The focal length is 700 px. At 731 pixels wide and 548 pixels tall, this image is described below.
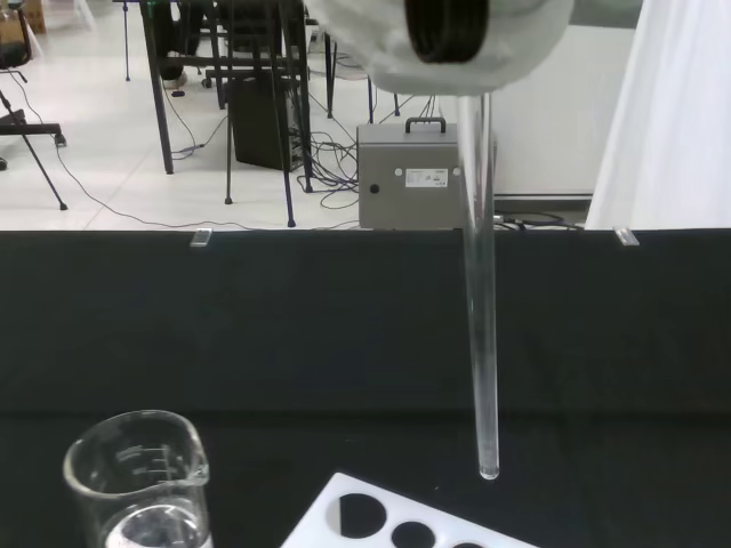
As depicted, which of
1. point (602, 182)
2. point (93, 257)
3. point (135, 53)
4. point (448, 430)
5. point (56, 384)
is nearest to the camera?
point (448, 430)

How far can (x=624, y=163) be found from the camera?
1597mm

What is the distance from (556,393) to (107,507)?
35.7 cm

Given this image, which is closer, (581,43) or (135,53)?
(581,43)

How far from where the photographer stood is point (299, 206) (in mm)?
2791

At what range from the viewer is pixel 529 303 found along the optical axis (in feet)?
2.274

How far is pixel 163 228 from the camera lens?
2.590 meters

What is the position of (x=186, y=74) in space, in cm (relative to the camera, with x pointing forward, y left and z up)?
(457.7, 118.7, 130.9)

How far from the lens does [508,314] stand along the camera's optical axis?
2.211ft

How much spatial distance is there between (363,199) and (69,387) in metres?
1.761

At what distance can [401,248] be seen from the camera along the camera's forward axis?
799mm

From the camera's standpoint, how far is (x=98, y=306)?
68.7 cm

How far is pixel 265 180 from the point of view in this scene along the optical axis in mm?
3023

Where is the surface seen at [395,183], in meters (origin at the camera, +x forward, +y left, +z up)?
(2.260, -0.087, 0.299)

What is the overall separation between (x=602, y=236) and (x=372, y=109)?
9.975 ft

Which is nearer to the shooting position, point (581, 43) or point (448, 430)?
point (448, 430)

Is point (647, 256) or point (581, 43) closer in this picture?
point (647, 256)

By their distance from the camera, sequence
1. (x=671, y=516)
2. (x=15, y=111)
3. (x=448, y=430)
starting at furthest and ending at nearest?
(x=15, y=111)
(x=448, y=430)
(x=671, y=516)

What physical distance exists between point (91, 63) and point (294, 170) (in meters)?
2.530

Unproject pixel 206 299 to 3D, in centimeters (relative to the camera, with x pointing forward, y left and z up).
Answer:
(70.0, 16.3, -2.5)

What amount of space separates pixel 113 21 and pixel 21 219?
11.935 ft

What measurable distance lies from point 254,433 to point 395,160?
5.810 ft

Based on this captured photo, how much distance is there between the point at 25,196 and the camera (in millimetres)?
2847
